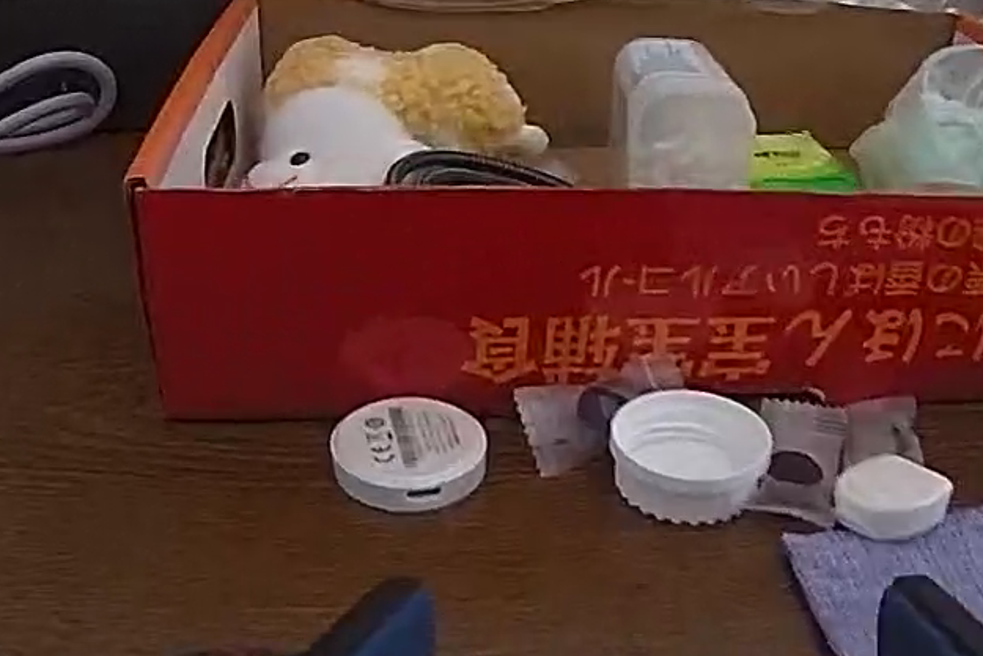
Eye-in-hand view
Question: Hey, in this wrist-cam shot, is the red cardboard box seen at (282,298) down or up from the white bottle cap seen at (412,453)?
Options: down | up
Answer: up

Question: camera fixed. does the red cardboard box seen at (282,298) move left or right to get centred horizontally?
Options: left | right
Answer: right

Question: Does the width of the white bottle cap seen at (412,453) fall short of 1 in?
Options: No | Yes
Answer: No

